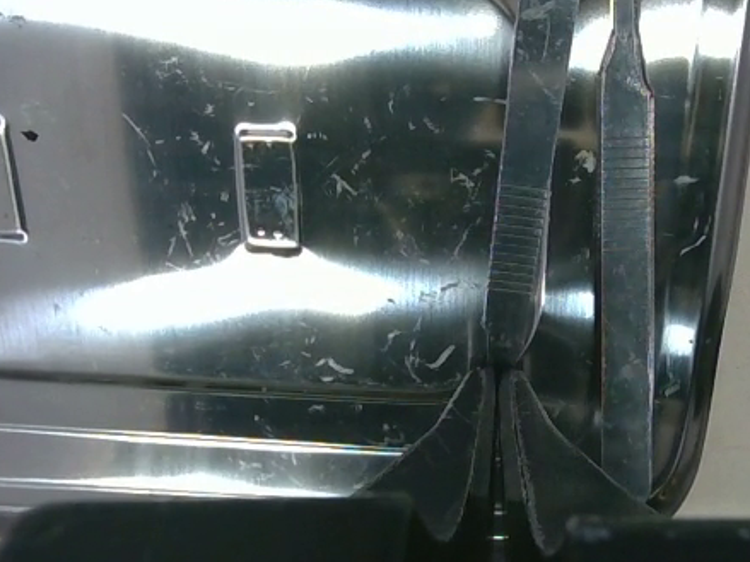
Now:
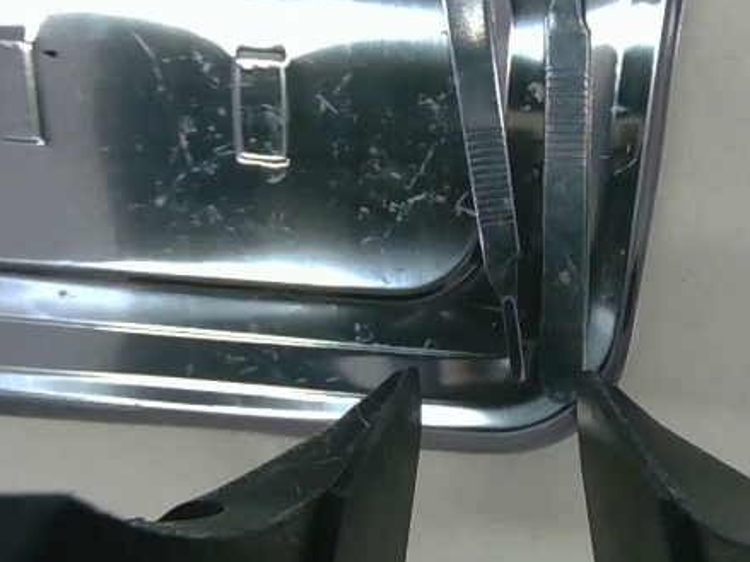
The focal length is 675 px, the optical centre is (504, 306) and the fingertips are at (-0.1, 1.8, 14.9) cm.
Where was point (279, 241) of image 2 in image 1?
[294, 338]
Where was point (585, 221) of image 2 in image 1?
[649, 308]
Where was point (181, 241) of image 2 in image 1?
[184, 341]
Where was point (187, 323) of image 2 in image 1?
[193, 429]
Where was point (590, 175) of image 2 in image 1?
[654, 256]
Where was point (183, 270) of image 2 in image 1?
[187, 373]
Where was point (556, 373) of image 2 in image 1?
[620, 477]
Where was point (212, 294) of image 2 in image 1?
[220, 397]
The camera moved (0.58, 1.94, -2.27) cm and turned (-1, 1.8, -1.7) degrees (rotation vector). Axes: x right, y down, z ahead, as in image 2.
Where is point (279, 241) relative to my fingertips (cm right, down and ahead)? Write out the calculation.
In image 1: (294, 338)
Lens distortion: small
With the camera's turn undone = (294, 338) rotated by (1, -1.8, 1.7) degrees = (270, 320)
Shift in y = 320 - 241 = 79 px
Pixels from centre = 320 - 306 = 14 px
Depth = (focal length × move down - pixels from centre × move ahead) / shift = (675 × 1.94 - 14 × (-2.27)) / 79 = (1309.5 - (-31.78)) / 79 = 1341.28 / 79 = 17.0 cm
Right of the camera = (x - centre x) × depth / focal length = (279 - 504) × 17.0 / 675 = -5.7 cm
Down from the camera = (y - centre y) × depth / focal length = (241 - 306) × 17.0 / 675 = -1.6 cm
From the fingertips = (right, down, depth) - fingertips = (-5.7, -1.6, 17.0) - (-0.1, 1.8, 14.9) = (-5.6, -3.4, 2.1) cm
Between the fingers? no
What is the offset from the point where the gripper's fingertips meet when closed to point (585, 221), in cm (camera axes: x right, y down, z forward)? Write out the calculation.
In image 1: (649, 308)
Lens distortion: small
With the camera's turn undone = (649, 308) rotated by (1, -1.8, 1.7) degrees = (627, 300)
Shift in y = 300 - 221 = 79 px
Pixels from centre = 300 - 306 = -6 px
Depth = (focal length × move down - pixels from centre × move ahead) / shift = (675 × 1.94 - (-6) × (-2.27)) / 79 = (1309.5 - 13.62) / 79 = 1295.88 / 79 = 16.4 cm
Right of the camera = (x - centre x) × depth / focal length = (585 - 504) × 16.4 / 675 = 2.0 cm
Down from the camera = (y - centre y) × depth / focal length = (221 - 306) × 16.4 / 675 = -2.1 cm
From the fingertips = (right, down, depth) - fingertips = (2.0, -2.1, 16.4) - (-0.1, 1.8, 14.9) = (2.1, -3.9, 1.5) cm
Between the fingers? no
